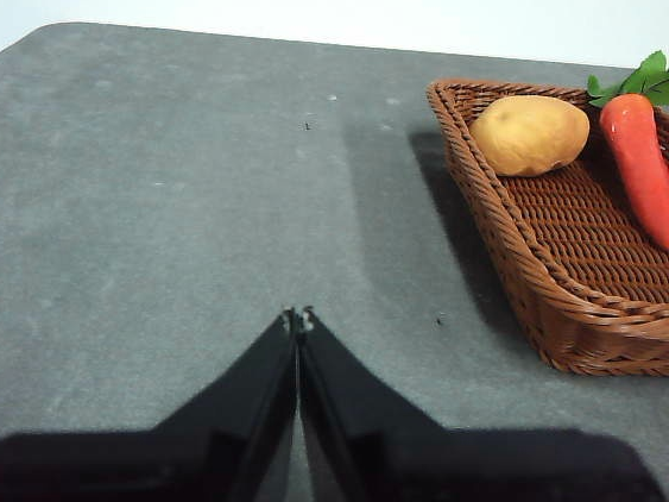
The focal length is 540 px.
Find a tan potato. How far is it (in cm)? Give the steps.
Pixel: (528, 136)
Endpoints: (529, 95), (529, 175)
Apparent size = 175 - 95 = 80 px
True size ≈ 6.0 cm
Distance = focal length × true size / apparent size = 540 × 6.0 / 80 = 40.5 cm
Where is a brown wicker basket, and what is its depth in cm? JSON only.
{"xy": [554, 227], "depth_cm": 36.8}
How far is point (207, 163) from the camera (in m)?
0.420
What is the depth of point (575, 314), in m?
0.228
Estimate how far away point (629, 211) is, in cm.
39.3
